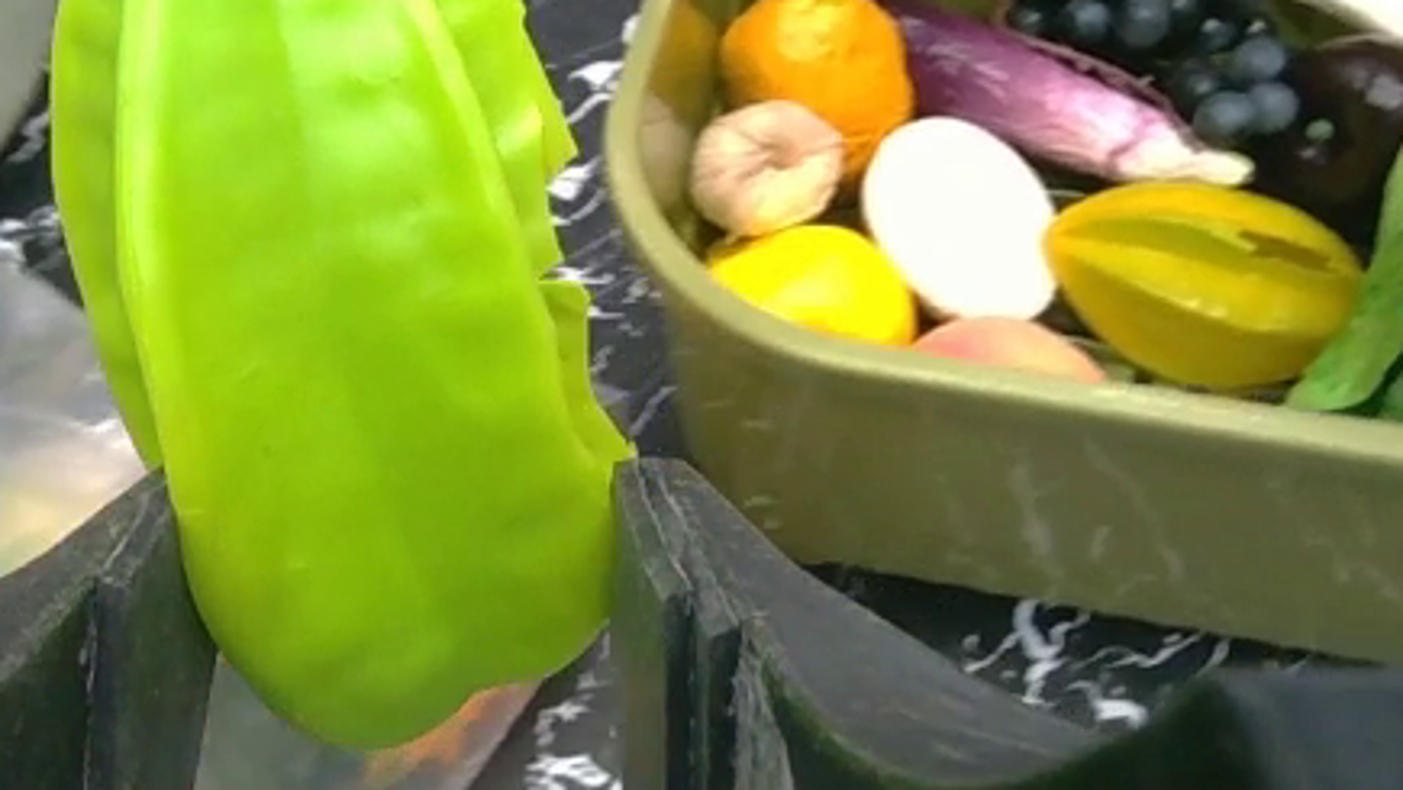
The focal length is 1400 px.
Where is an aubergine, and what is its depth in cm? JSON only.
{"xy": [1323, 162], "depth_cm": 45.7}
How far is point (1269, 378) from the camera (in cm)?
44.2
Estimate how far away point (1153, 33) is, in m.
0.49
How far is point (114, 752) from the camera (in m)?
0.10
